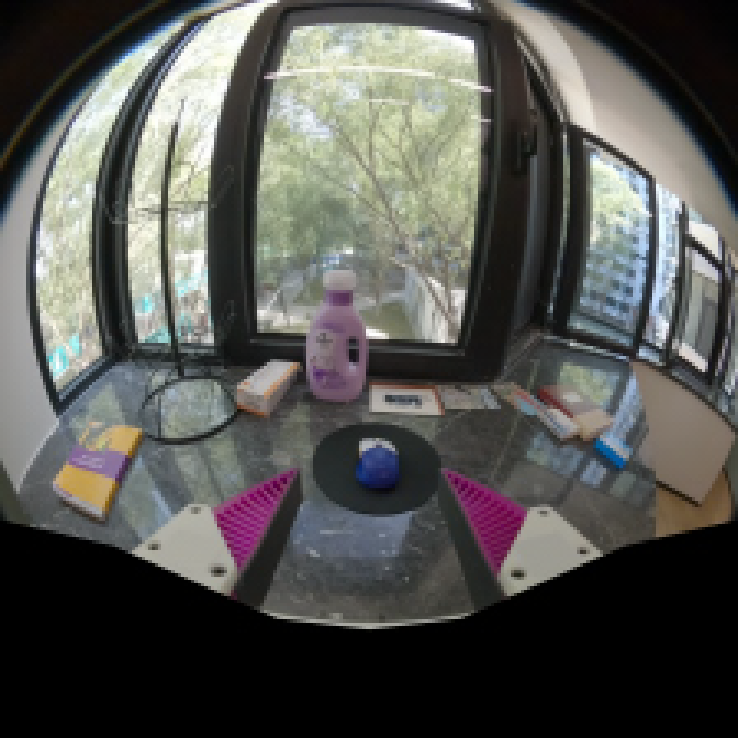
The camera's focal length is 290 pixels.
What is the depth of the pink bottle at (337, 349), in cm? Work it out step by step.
True size ≈ 26.5 cm
Edges: (337, 271), (337, 400)
Size in the image = 400 − 271 = 129 px
Distance from the camera = focal length × true size ÷ size in the image = 290 × 26.5 ÷ 129 = 59.6 cm
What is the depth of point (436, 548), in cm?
32.2
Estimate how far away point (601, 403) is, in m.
0.680
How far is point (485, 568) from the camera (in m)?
0.067
